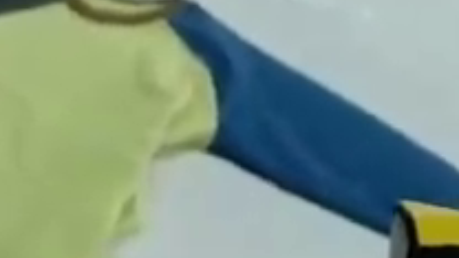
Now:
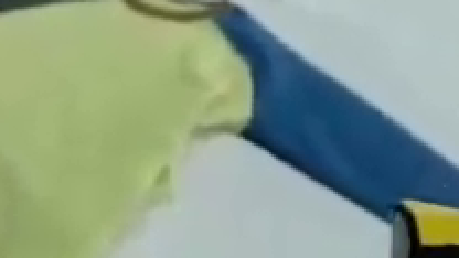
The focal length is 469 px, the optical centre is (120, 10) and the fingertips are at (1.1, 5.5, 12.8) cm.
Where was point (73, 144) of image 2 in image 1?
[30, 180]
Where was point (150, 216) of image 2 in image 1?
[120, 252]
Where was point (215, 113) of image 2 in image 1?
[179, 128]
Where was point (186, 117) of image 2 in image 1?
[148, 136]
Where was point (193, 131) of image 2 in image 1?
[157, 151]
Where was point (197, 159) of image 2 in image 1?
[164, 182]
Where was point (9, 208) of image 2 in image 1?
out of view
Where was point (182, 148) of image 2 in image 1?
[146, 172]
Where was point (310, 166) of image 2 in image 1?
[283, 176]
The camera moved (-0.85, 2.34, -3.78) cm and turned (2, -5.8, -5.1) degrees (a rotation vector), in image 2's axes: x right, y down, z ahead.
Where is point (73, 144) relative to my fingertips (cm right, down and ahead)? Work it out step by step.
In image 1: (30, 180)
Lens distortion: too large to triangulate
Depth ≈ 35.5 cm
Right of the camera ≈ -3.6 cm
Down from the camera ≈ 10.5 cm
Offset = (right, down, depth) - fingertips = (-3.6, 10.5, 35.5) - (1.1, 5.5, 12.8) = (-4.7, 5.0, 22.7) cm
Between the fingers? no
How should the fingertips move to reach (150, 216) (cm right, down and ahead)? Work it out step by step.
In image 1: (120, 252)
Lens distortion: too large to triangulate
Depth ≈ 30.4 cm
Right of the camera ≈ 2.1 cm
Down from the camera ≈ 14.4 cm
Offset = (right, down, depth) - fingertips = (2.1, 14.4, 30.4) - (1.1, 5.5, 12.8) = (1.0, 8.9, 17.6) cm
Between the fingers? no
